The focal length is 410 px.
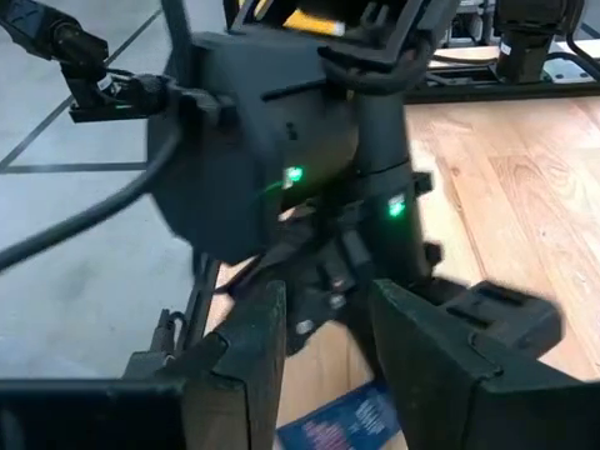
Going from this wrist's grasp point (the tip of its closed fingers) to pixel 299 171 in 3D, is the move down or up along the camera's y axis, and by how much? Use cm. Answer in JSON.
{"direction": "up", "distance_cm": 3.8}

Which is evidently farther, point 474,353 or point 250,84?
point 250,84

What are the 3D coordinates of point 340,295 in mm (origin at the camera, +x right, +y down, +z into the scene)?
(19, 34, 196)

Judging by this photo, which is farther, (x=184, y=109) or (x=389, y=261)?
(x=389, y=261)

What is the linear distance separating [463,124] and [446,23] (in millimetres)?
384

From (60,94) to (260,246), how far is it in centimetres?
306.1

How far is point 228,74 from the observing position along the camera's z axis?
12.3 cm

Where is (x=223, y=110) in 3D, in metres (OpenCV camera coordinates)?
(-0.024, -0.035, 0.125)

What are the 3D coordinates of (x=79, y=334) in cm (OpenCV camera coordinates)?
(-68.8, 34.1, 122.9)

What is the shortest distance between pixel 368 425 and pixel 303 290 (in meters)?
0.114

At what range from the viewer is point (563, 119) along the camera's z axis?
1.650ft

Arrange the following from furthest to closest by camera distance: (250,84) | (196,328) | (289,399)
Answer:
(196,328), (289,399), (250,84)

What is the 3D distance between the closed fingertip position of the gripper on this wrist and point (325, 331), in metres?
0.212

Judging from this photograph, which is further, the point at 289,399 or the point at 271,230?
the point at 289,399

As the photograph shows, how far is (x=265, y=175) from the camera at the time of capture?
0.418ft

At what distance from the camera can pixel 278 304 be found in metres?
0.088

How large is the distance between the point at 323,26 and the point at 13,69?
3704 mm

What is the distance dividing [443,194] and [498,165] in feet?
0.270

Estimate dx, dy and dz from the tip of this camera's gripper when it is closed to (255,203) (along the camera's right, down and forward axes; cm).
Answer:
(-2.2, -2.6, 2.2)

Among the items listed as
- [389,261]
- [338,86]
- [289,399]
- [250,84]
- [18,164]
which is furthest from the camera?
[18,164]

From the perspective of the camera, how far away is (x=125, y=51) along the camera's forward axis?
305.5cm

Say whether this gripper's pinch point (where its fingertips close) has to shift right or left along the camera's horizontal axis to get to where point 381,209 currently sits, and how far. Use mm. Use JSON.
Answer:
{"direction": "right", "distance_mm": 32}

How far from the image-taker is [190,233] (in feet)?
0.510

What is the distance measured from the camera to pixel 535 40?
0.506 m

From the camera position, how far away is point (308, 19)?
0.558 ft

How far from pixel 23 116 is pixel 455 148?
273.6 centimetres

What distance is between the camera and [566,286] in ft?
1.075
